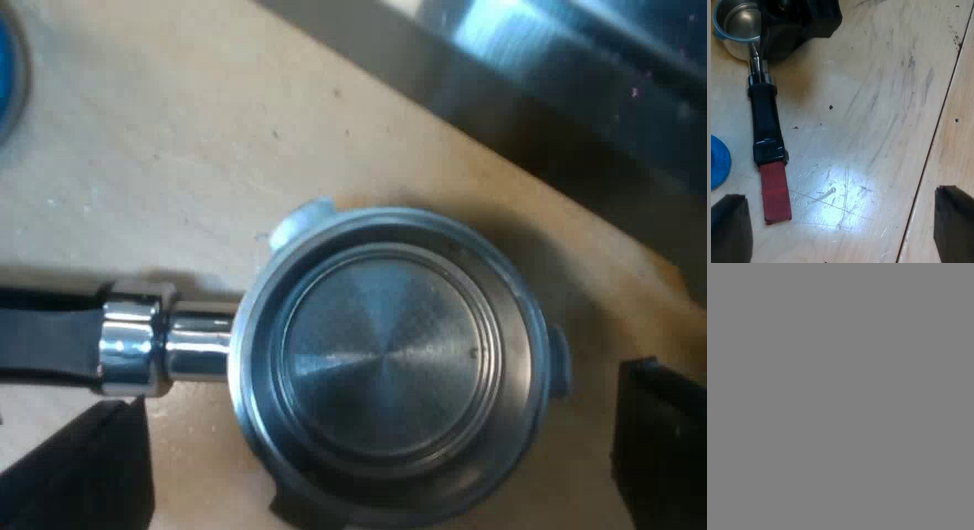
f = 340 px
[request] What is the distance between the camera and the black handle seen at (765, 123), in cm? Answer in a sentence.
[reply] The black handle seen at (765, 123) sits 28.6 cm from the camera.
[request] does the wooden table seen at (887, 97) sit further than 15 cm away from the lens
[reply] yes
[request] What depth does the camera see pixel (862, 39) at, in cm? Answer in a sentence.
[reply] Pixel (862, 39) sits 34.8 cm from the camera.
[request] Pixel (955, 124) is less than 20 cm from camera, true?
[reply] no
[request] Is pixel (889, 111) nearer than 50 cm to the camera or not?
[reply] yes
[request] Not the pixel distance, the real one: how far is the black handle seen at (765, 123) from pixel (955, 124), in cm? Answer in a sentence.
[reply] From the black handle seen at (765, 123) to pixel (955, 124) it is 17.9 cm.
